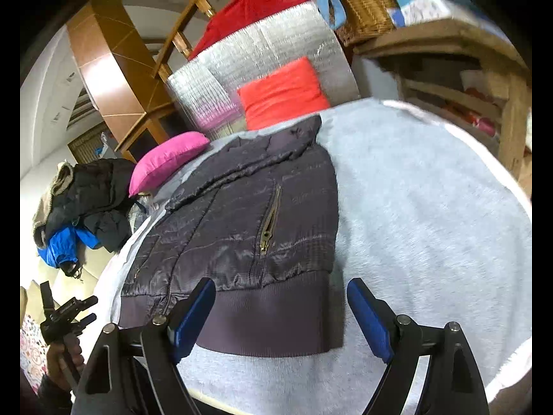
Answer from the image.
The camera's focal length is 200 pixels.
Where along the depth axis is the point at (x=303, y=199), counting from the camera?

27.0 cm

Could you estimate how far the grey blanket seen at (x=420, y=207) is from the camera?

20.2 cm

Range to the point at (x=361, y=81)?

77.6 cm

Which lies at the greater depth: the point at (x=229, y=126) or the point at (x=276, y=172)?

the point at (x=229, y=126)

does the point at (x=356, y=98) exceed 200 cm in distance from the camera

no

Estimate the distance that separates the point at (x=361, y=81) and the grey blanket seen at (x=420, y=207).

96.5 cm

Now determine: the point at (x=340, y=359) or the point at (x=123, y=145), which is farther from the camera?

the point at (x=123, y=145)

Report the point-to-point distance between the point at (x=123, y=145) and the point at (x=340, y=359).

146.9 cm

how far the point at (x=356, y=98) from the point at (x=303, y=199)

91.7 cm

